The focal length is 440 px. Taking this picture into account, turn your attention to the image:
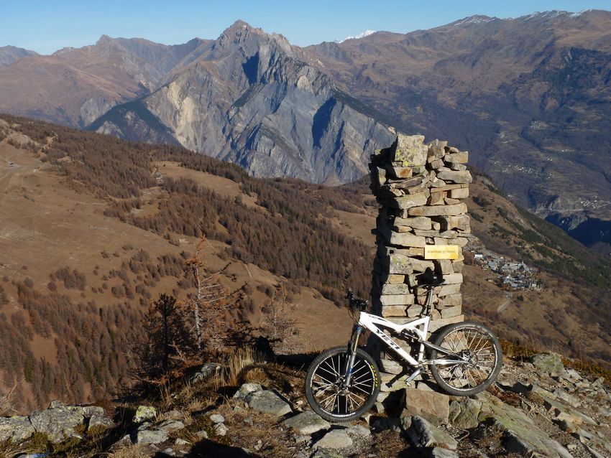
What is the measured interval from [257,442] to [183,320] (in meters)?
16.7

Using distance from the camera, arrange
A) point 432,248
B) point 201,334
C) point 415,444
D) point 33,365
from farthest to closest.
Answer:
1. point 33,365
2. point 201,334
3. point 432,248
4. point 415,444

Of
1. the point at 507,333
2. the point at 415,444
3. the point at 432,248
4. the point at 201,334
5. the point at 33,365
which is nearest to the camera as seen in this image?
the point at 415,444

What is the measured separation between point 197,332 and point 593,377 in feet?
48.9

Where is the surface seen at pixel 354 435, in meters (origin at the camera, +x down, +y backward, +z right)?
(3.75, -7.90, 0.88)

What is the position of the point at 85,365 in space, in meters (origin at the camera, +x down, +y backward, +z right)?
(14.53, -46.50, -23.43)

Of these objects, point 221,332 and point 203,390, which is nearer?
point 203,390

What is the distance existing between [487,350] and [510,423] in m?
2.24

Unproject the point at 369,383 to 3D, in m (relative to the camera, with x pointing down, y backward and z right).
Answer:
(3.28, -9.24, 1.36)

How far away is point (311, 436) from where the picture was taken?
771 centimetres

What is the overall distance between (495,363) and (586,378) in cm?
623

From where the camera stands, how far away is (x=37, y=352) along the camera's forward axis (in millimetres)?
46969

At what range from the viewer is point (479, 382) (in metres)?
9.67

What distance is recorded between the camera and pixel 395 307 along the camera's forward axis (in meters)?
9.66

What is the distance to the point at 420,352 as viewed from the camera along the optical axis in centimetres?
892

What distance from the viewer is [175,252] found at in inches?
2847

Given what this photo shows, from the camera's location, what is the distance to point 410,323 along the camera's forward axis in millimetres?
8930

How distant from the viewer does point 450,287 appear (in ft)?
32.0

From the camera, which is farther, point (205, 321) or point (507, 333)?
point (507, 333)

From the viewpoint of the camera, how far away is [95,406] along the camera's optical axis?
9.83 m

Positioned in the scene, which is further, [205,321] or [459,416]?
[205,321]

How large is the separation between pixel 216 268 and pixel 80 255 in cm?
1959

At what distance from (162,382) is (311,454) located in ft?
17.3
